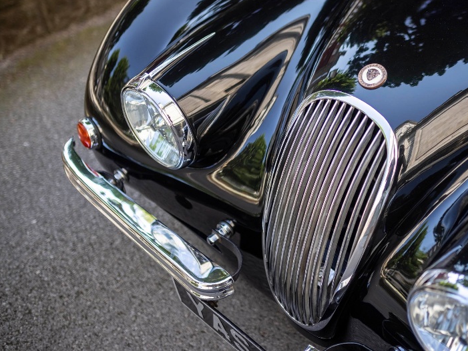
The length of the headlight lens at column 157, row 123 is what? Answer: 0.19 meters
Whats the length of the chrome headlight bezel at column 167, row 117 Answer: 0.19 meters
How far into the scene is the headlight lens at column 157, row 123, counting from the camera? Answer: 1.66 meters
